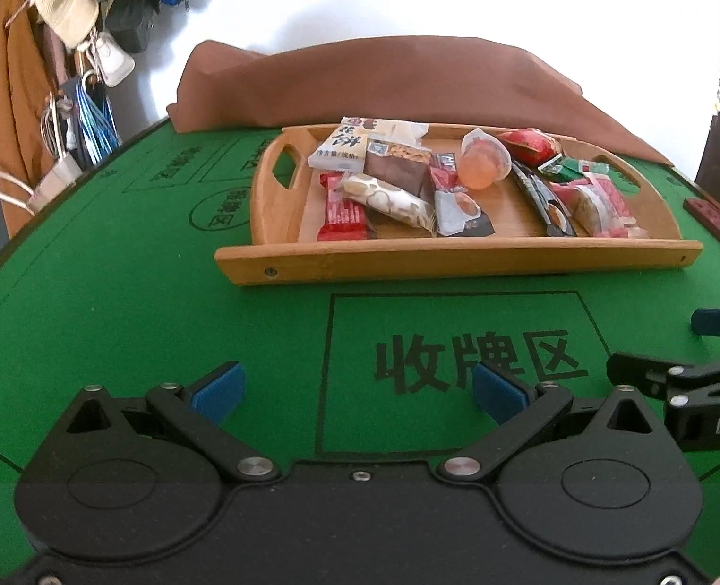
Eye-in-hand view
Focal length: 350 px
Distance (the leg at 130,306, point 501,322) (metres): leg not found
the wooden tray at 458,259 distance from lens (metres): 0.19
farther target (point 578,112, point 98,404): point 578,112
